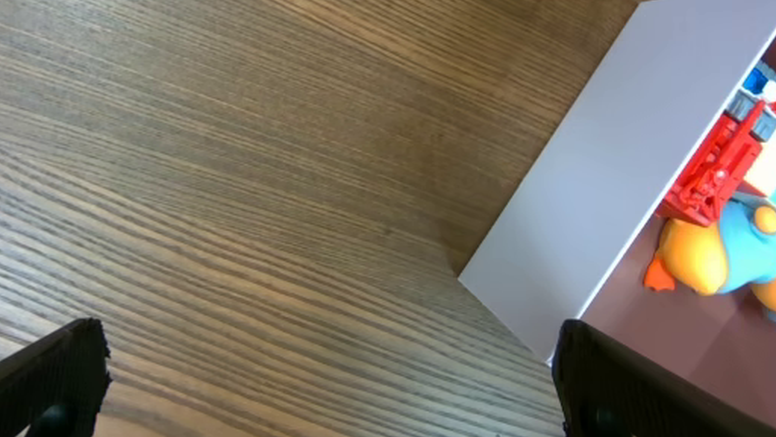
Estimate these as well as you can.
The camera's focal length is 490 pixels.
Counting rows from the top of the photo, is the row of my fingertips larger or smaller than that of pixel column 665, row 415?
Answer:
smaller
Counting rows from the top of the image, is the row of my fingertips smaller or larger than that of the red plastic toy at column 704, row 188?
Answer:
larger
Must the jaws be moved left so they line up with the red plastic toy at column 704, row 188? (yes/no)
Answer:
no
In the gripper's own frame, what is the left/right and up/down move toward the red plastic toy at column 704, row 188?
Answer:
right 6.8 inches; down 1.4 inches
